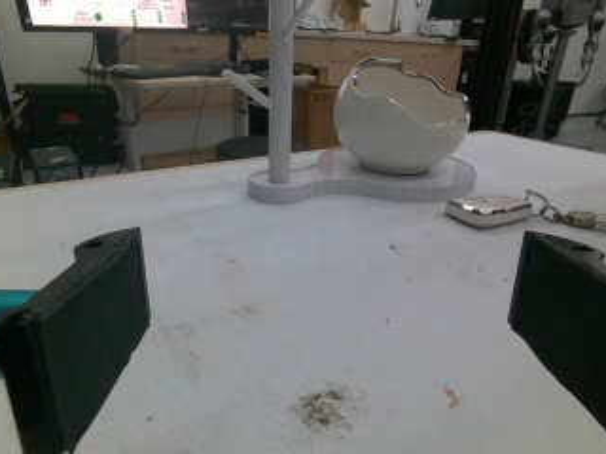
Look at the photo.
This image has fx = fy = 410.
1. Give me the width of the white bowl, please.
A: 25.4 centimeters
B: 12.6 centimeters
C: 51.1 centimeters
B
